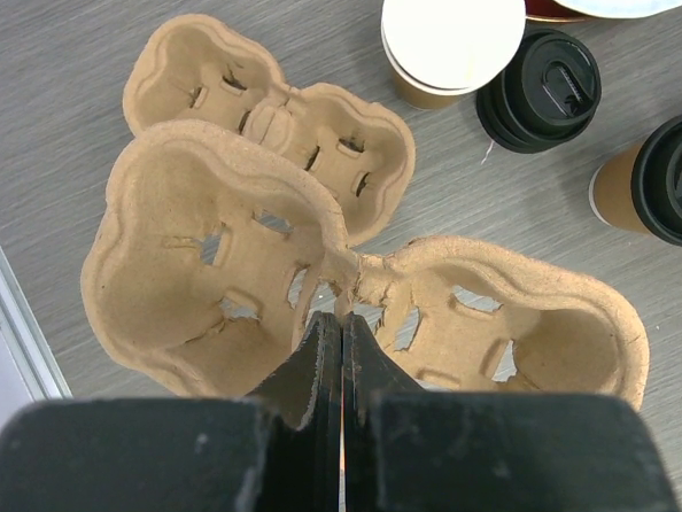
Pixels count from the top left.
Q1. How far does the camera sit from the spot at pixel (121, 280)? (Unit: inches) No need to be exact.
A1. approximately 7 inches

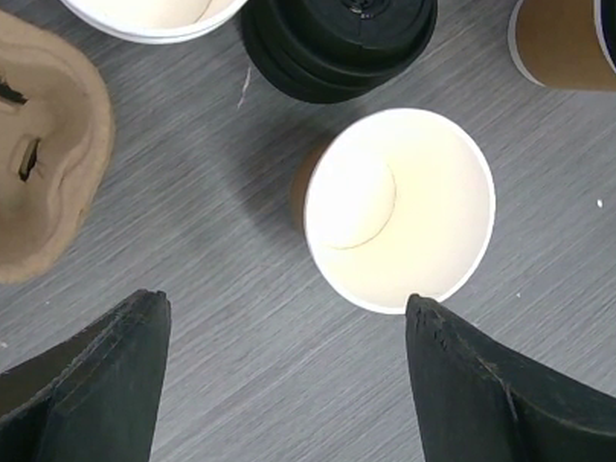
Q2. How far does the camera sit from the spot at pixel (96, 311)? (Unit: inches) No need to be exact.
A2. approximately 13 inches

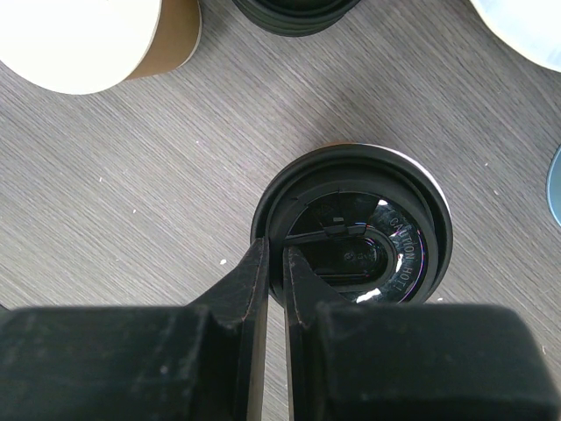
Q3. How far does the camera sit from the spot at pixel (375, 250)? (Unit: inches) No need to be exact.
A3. approximately 5 inches

